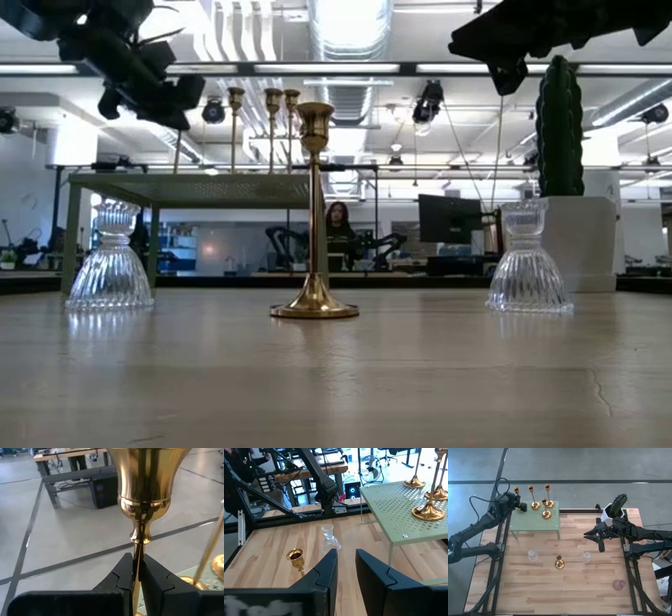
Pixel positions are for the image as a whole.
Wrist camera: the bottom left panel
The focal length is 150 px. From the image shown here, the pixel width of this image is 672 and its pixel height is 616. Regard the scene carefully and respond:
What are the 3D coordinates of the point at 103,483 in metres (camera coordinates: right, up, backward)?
(-0.118, 0.727, -2.273)

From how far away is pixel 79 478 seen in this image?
2.66m

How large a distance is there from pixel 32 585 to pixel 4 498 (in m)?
2.63

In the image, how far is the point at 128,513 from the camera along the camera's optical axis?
3.26 inches

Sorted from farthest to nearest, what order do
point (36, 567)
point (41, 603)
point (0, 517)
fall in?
point (0, 517) > point (36, 567) > point (41, 603)

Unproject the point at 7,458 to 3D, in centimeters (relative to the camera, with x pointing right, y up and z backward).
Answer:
(-363.9, 255.7, -553.8)

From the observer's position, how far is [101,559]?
5.371ft

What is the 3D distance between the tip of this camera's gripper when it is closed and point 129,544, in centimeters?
166.2

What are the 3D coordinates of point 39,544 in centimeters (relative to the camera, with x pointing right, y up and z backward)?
(-91.2, -15.7, -196.9)

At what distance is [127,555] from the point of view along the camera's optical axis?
0.10m

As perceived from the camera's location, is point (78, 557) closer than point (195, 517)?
Yes

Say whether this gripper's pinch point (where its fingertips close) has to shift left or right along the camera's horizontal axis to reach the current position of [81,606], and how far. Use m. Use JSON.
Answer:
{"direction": "left", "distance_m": 0.025}

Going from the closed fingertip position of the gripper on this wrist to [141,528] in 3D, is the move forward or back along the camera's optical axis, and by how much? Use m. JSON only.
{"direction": "back", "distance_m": 0.023}

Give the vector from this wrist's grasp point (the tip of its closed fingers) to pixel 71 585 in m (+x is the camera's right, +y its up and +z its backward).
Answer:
(-0.389, -0.479, -1.310)

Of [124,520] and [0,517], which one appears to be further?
[0,517]

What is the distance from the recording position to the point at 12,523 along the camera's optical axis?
246.0cm

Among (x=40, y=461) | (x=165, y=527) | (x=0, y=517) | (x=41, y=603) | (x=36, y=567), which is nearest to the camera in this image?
(x=41, y=603)

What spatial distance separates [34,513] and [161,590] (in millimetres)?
2921

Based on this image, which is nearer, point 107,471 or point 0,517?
point 107,471

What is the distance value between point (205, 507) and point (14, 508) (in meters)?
3.26

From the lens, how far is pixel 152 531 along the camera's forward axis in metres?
1.92

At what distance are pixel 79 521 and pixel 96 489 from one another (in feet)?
1.78

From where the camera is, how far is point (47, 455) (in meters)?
2.22

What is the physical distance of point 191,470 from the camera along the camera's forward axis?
3.52 m

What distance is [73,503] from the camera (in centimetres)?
274.8

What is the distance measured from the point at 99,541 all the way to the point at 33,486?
8.963ft

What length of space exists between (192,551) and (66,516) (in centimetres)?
184.4
